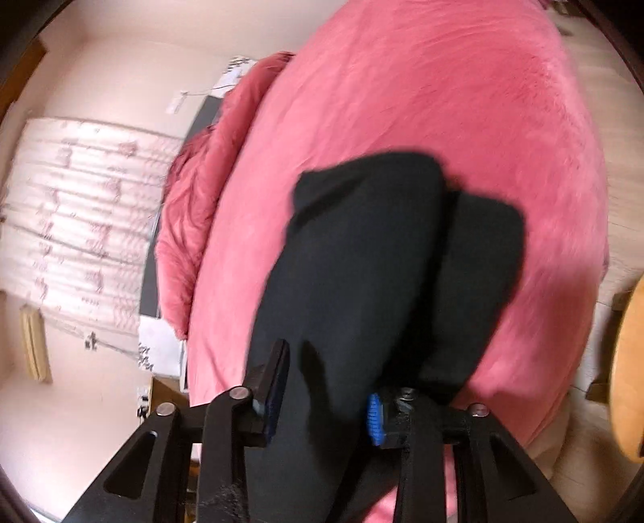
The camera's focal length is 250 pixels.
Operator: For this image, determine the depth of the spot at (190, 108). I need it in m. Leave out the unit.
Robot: 1.44
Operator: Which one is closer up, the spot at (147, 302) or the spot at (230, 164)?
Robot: spot at (230, 164)
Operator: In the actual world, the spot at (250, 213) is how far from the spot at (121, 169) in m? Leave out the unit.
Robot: 1.79
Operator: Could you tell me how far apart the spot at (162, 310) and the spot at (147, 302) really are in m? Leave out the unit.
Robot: 0.73
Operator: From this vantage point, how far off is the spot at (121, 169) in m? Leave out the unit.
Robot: 1.29
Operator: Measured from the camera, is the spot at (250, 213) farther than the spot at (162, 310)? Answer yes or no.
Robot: no
